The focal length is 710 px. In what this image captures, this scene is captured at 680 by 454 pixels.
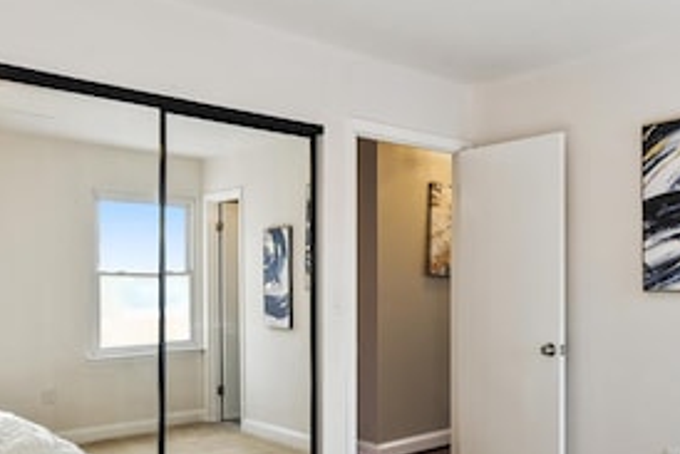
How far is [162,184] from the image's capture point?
3.32 metres

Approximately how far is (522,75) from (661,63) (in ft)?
2.95

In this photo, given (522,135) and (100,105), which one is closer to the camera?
(100,105)

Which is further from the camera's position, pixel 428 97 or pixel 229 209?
pixel 428 97

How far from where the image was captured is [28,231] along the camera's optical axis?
10.1 feet

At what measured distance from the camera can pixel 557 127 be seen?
12.4 ft

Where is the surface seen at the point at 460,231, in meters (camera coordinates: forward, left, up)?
(4.23, -0.73, -0.03)

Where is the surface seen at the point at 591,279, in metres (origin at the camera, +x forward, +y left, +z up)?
(3.52, -1.31, -0.27)

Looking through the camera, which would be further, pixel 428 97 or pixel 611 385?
pixel 428 97

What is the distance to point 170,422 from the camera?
10.7ft

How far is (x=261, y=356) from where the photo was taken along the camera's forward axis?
356cm

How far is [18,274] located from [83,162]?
0.50 meters

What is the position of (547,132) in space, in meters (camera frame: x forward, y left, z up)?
(3.81, -1.14, 0.52)

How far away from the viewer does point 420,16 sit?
3244mm

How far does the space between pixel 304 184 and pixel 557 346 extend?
4.97 feet

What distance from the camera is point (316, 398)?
361cm

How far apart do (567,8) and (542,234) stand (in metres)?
1.18

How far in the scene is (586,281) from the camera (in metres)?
3.54

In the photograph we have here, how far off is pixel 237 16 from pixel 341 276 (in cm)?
129

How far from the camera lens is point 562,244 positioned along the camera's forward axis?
3.56 meters

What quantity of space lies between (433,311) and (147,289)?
273cm
